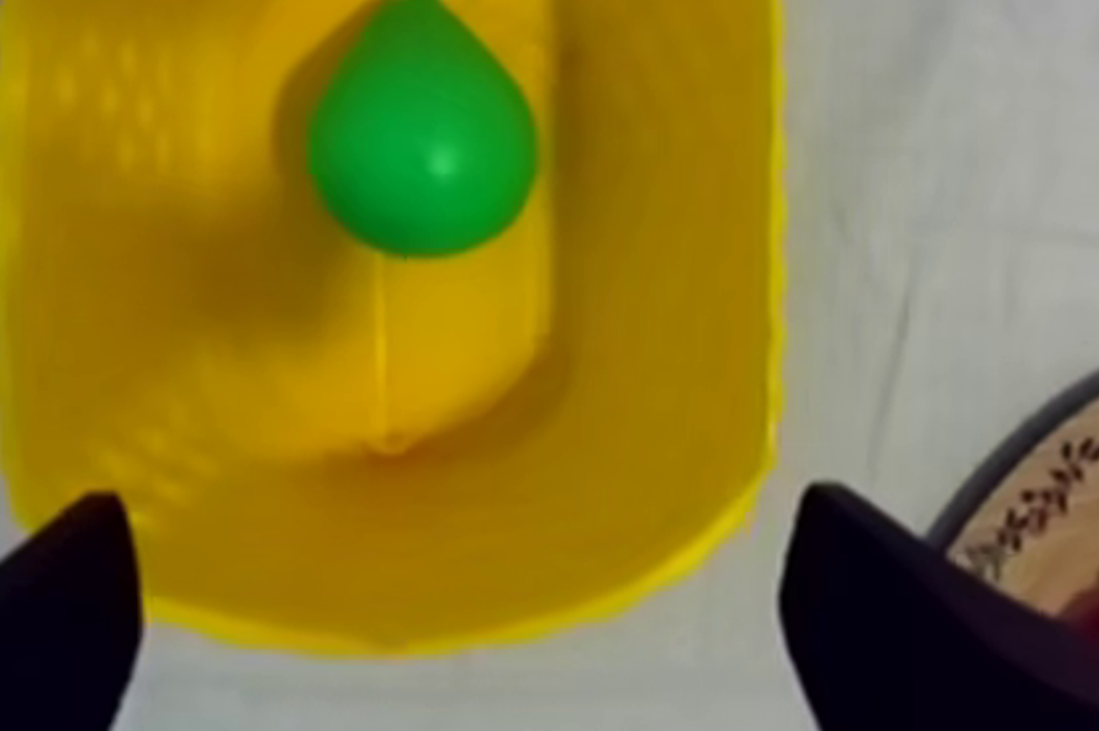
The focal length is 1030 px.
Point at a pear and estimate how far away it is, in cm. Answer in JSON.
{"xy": [421, 135], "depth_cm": 27.2}
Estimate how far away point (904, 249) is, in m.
0.352
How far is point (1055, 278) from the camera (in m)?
0.354
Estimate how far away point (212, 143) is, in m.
0.335
